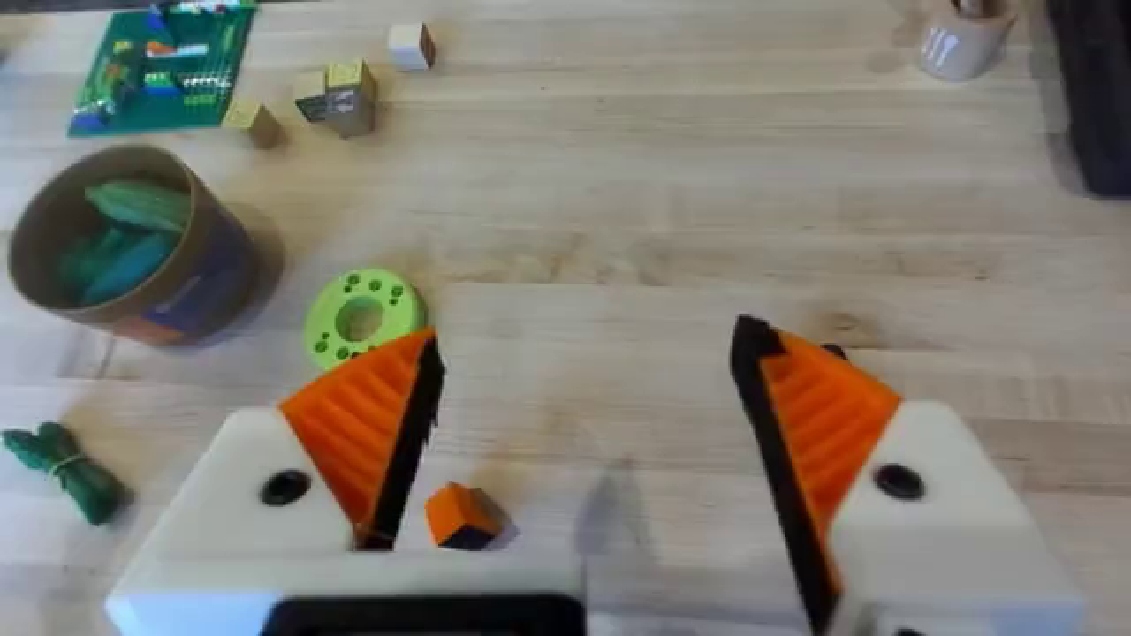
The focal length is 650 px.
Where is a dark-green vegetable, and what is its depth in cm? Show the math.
Pixel: (64, 463)
Endpoints: (26, 429), (120, 513)
Apparent size = √((120 − 26)² + (513 − 429)²) = 126 px
Real size ≈ 10.0 cm
Depth = focal length × real size / apparent size = 650 × 10.0 / 126 = 51.6 cm
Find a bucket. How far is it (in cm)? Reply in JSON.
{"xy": [131, 239], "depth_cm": 49.5}
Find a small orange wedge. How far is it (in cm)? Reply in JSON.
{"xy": [463, 518], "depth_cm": 38.4}
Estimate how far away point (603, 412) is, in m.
0.467
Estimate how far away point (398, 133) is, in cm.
59.7
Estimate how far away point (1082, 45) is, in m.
0.504
